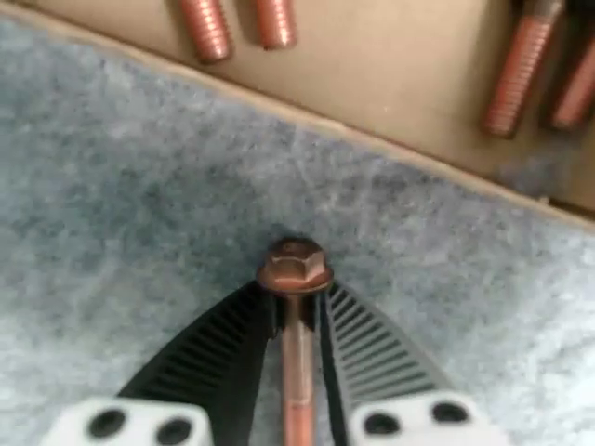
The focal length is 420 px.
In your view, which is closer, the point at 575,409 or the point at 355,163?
the point at 355,163

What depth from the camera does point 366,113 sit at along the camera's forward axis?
0.120 meters

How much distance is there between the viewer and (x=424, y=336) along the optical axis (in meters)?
0.137

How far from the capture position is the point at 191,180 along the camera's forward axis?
12.1 cm

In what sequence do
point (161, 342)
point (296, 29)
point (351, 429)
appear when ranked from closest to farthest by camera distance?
point (351, 429), point (296, 29), point (161, 342)

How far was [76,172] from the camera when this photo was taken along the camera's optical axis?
0.390ft

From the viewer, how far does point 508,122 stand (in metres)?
0.116

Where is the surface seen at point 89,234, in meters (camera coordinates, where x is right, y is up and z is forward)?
(-0.061, -0.004, 0.123)

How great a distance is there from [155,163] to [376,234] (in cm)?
6.8

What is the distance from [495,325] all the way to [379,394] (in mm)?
73

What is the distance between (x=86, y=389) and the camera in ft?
0.443

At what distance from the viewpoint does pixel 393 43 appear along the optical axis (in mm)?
116

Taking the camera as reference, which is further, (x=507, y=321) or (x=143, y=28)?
(x=507, y=321)

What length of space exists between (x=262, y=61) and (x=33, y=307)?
10.0 cm

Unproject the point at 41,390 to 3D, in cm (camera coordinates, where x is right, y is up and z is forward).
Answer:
(-8.2, -5.4, 13.4)

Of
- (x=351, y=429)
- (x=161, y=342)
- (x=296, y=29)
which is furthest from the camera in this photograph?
(x=161, y=342)

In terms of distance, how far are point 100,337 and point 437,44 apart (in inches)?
5.19

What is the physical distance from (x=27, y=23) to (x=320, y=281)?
0.101 m

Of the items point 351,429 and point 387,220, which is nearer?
point 351,429

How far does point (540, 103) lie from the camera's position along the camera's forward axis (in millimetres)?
121

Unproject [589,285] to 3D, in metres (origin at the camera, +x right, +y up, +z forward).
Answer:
(0.094, -0.021, 0.135)

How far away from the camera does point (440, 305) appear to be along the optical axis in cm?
13.4
